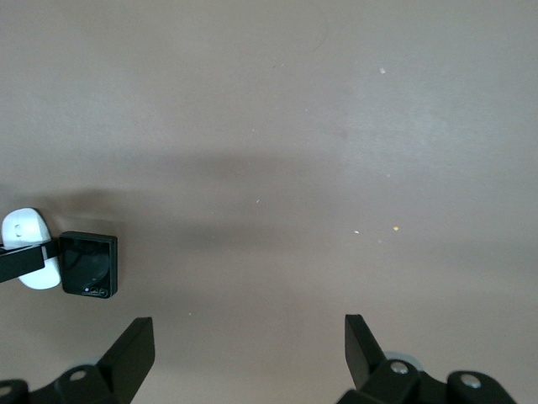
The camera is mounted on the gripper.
(1) Lateral alignment with the black phone: which direction should the gripper move?
Solution: Left.
(2) is the robot's gripper to the right of the mouse?
Solution: Yes.
